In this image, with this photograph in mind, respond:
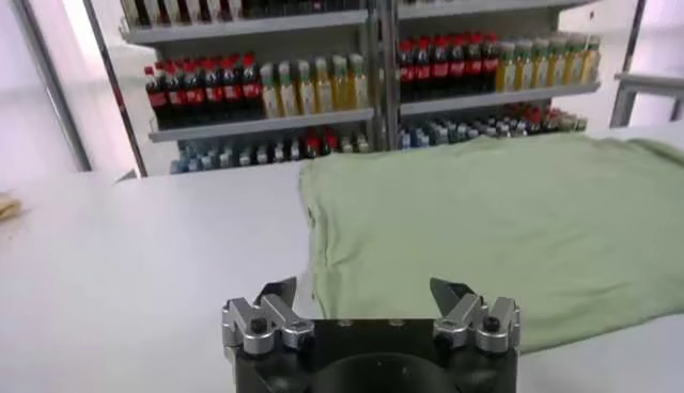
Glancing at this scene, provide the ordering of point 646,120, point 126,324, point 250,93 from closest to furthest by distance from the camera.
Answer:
1. point 126,324
2. point 250,93
3. point 646,120

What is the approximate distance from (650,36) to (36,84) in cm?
331.8

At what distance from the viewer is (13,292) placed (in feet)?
1.090

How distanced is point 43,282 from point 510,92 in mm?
1348

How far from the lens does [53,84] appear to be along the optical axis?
1844 mm

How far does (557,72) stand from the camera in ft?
4.120

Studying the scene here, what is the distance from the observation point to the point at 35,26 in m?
1.729

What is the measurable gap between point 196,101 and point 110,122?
3.883ft

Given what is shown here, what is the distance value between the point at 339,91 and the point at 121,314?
104.1 centimetres

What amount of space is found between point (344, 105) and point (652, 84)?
1.108 m

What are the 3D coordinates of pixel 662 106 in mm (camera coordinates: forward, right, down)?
(2155, 1973, -591)

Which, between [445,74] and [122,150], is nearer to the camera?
[445,74]

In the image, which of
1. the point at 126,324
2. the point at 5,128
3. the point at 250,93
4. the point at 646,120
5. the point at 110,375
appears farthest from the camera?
the point at 646,120

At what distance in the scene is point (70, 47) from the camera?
1840 mm

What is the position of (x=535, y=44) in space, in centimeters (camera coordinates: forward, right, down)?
(124.5, 69.1, -56.2)

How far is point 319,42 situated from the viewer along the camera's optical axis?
4.300ft

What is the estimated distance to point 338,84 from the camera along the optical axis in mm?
1192

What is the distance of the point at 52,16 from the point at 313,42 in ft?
4.831

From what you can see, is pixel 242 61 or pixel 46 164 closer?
pixel 242 61

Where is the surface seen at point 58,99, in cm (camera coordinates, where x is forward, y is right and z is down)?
(187.1, -152.2, -54.9)

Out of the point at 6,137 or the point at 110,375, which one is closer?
the point at 110,375

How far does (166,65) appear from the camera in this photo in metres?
1.190

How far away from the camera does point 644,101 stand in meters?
2.136
